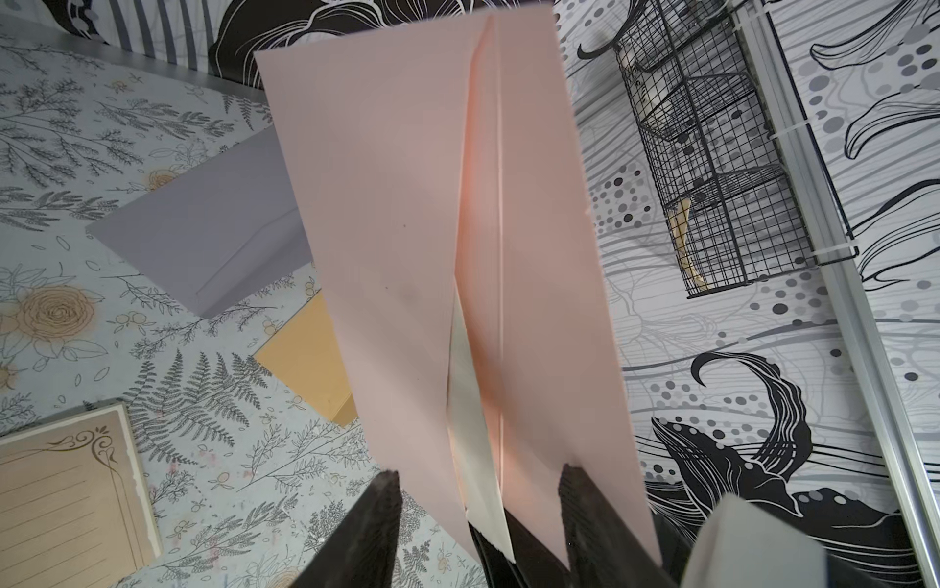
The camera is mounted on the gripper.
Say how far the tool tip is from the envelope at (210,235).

40.2 centimetres

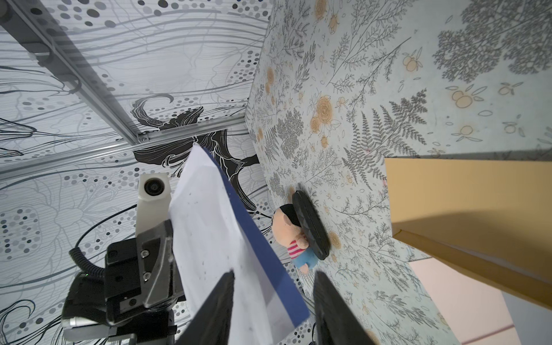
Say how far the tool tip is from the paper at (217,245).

4.4 centimetres

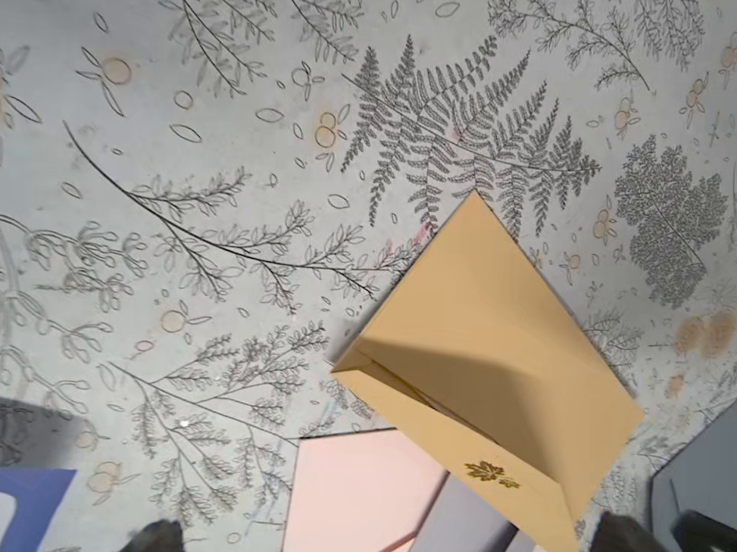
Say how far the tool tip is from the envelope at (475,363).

19.2 centimetres

